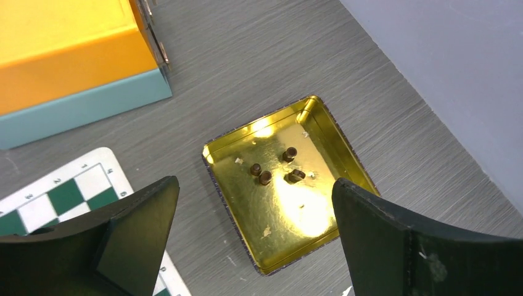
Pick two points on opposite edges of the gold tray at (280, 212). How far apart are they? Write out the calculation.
Physical size ≈ 17.6 cm
Edges: (229, 213), (353, 151)
Apparent size = √((353 - 229)² + (213 - 151)²) = 139 px
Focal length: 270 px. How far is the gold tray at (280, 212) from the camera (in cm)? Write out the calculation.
Depth = focal length · physical size / apparent size = 270 · 17.6 / 139 = 34.2 cm
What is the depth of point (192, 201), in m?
0.355
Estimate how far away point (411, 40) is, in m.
0.401
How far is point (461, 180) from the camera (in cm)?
39.1
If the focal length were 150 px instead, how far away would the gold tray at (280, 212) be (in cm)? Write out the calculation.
Depth = focal length · physical size / apparent size = 150 · 17.6 / 139 = 19.0 cm
